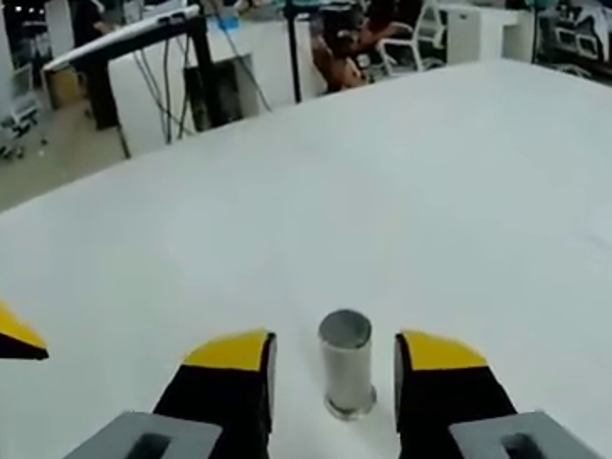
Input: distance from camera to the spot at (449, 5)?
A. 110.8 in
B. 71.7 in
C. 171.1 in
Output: A.
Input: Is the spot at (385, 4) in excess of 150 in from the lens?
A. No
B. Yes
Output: A.
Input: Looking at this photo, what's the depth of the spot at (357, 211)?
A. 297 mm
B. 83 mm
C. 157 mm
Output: A.
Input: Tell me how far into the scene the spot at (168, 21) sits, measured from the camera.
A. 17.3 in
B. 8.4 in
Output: A.
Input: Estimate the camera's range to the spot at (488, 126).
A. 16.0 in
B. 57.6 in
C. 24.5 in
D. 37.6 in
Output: A.
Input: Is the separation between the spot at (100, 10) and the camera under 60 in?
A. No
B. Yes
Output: A.
